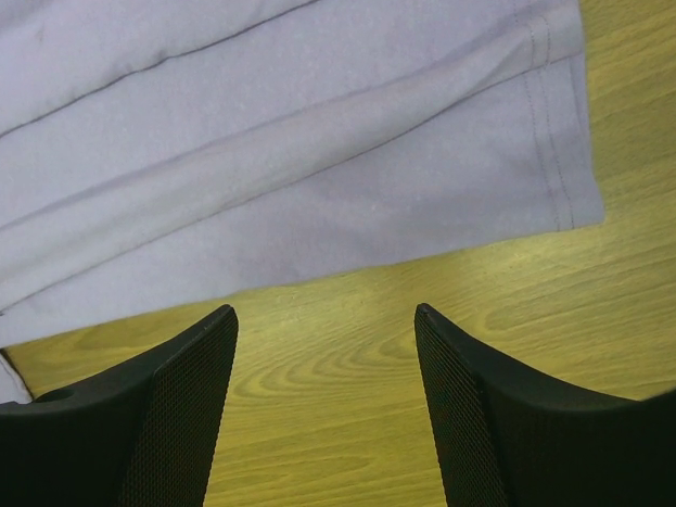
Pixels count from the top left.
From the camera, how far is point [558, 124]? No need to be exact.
I'd say 21 cm.
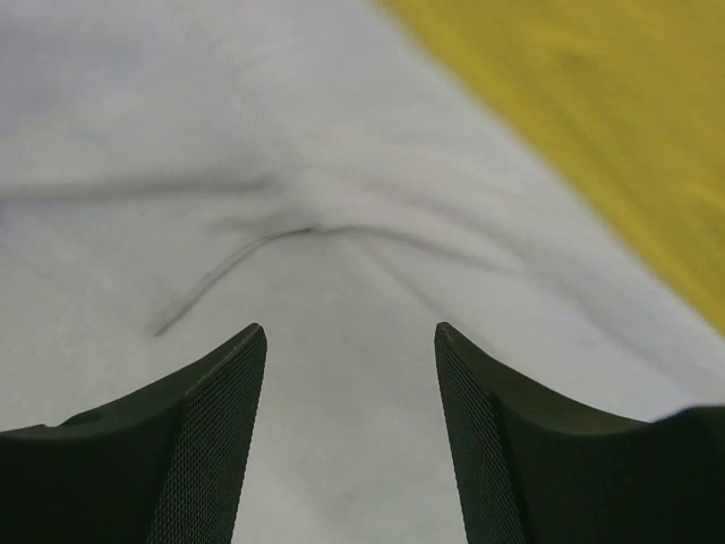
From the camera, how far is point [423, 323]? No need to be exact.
I'd say 23 cm.
